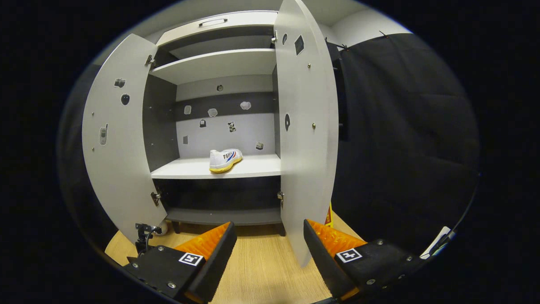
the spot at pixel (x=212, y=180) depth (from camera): 777 millimetres
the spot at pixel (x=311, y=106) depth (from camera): 184 millimetres
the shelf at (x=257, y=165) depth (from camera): 492 millimetres
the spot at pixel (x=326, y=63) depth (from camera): 129 millimetres
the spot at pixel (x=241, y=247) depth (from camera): 438 millimetres
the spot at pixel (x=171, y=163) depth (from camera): 534 millimetres
